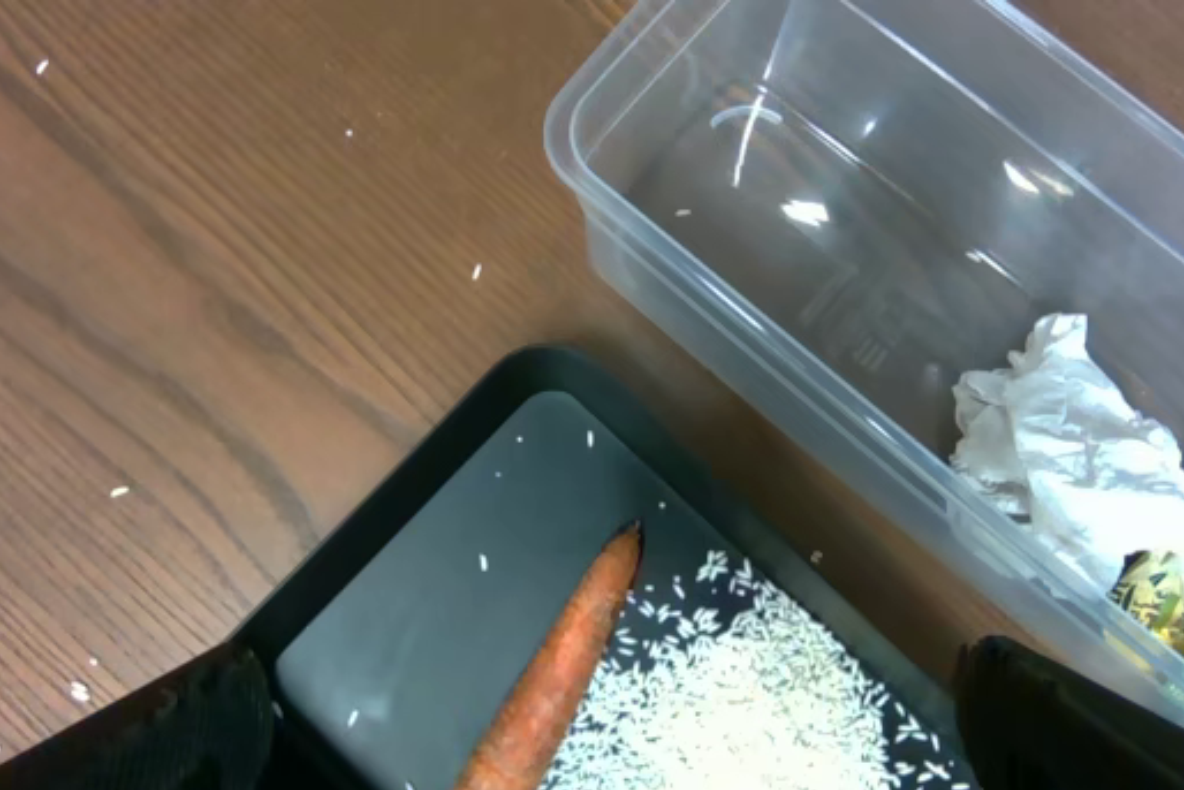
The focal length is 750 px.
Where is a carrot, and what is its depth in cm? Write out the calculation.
Location: (517, 749)
Edges: (527, 667), (580, 694)
Span in pixels = √((580 − 527)² + (694 − 667)²) = 59 px
Actual span ≈ 2.2 cm
Depth = focal length × actual span ÷ span in pixels = 750 × 2.2 ÷ 59 = 28.0 cm
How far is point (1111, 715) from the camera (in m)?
0.071
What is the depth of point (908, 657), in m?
0.296
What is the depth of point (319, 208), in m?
0.314
